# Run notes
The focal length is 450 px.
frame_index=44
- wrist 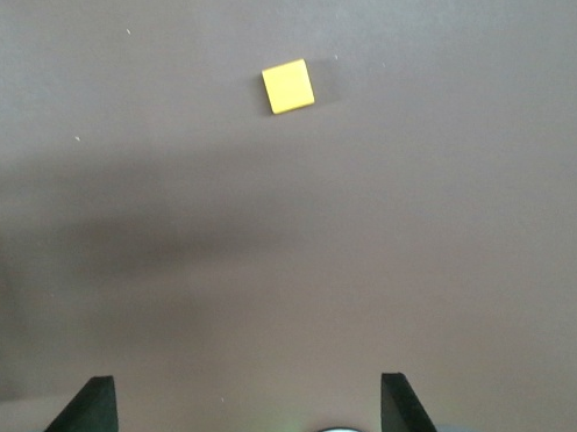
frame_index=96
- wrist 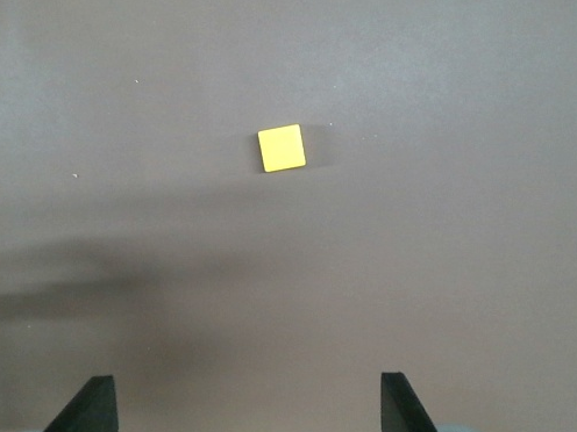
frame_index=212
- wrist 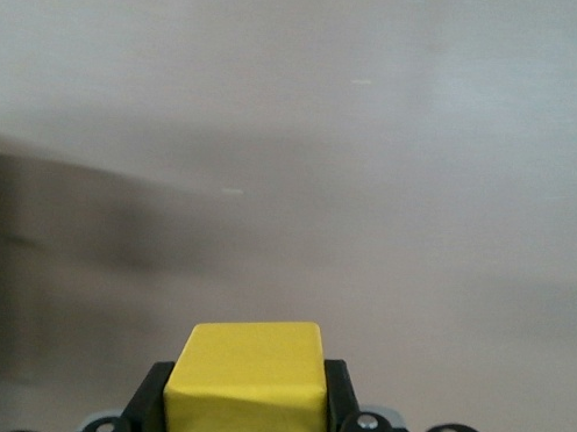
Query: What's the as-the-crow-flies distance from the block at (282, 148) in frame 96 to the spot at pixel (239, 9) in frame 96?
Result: ~0.181 m
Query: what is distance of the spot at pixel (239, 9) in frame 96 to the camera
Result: ~0.551 m
